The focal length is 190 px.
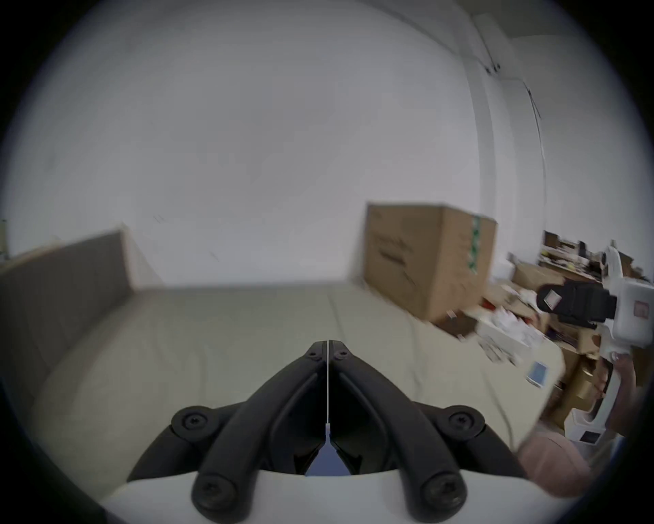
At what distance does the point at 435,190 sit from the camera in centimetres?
135.3

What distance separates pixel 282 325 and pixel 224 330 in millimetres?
229

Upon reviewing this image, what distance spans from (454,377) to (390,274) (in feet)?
2.148

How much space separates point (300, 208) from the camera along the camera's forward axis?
1.080m

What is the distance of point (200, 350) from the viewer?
0.496 m

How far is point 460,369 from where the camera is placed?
0.457 meters

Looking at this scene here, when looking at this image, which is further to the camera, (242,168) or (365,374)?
(242,168)

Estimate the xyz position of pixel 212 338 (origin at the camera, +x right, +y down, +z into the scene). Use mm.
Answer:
(-405, 265, 574)

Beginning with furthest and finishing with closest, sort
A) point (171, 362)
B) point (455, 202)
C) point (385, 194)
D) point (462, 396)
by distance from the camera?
point (455, 202), point (385, 194), point (171, 362), point (462, 396)

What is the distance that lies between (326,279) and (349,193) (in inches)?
22.11

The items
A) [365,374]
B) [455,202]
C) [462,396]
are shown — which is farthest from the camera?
[455,202]

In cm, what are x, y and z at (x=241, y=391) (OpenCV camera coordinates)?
(-21.3, 31.9, 38.4)

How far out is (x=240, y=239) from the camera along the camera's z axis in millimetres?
1006

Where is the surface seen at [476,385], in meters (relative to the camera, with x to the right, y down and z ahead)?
(0.435, 0.357, 0.379)

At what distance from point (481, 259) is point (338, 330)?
0.815m

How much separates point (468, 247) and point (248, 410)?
0.981m

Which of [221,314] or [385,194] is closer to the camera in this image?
[221,314]

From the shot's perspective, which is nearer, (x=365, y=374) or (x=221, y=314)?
(x=365, y=374)

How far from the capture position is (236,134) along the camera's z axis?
845 millimetres

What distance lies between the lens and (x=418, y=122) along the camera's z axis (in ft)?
3.808

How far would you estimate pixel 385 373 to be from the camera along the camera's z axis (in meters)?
0.479

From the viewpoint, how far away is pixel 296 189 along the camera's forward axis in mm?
1044

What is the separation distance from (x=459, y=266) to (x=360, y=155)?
2.871 ft
